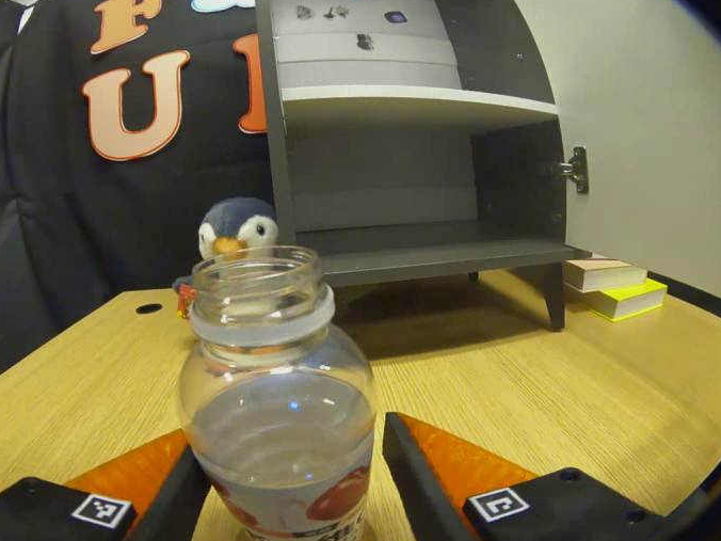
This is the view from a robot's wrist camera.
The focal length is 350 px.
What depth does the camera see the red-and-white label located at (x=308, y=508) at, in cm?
Its depth is about 9.5 cm.

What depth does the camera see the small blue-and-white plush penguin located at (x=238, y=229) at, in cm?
Its depth is about 34.6 cm.

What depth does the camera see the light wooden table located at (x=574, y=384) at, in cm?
Its depth is about 30.4 cm.

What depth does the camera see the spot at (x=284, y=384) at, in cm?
Its depth is about 9.3 cm.

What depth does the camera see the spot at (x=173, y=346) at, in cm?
Its depth is about 43.7 cm.

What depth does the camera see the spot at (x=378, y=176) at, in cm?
Its depth is about 56.8 cm.

